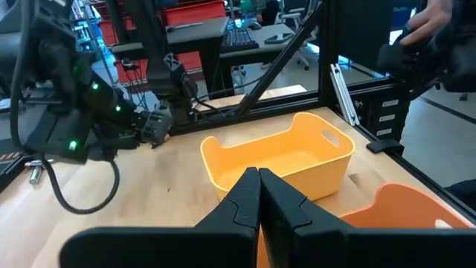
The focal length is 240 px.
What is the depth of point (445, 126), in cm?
183.5
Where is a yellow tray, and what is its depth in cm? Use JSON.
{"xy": [305, 152], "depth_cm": 44.3}
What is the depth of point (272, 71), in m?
0.548
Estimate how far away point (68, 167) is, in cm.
51.6
